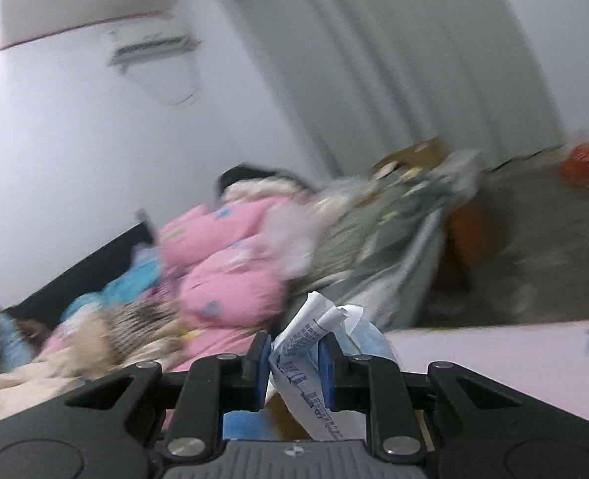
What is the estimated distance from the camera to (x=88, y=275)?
201.8 cm

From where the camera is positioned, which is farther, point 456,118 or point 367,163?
point 367,163

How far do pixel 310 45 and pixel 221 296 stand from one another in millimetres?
2644

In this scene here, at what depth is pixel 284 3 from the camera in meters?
2.66

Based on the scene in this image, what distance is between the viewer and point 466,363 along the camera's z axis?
1.467ft

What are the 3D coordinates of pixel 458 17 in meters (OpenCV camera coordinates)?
(1.135, -1.556, 2.043)

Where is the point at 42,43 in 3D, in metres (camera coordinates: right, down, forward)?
(-1.941, -1.537, 2.051)

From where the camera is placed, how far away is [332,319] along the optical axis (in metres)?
0.12

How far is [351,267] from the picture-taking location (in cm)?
78.4

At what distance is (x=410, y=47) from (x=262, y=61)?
1.23 m

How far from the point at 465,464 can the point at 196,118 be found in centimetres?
318.2

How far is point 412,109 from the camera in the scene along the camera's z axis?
2601mm

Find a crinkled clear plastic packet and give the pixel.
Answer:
(311, 348)

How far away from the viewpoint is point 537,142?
2.17m

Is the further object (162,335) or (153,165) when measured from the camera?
(153,165)

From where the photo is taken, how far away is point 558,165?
1845 mm

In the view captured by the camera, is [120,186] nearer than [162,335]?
No

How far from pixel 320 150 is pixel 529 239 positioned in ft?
6.83
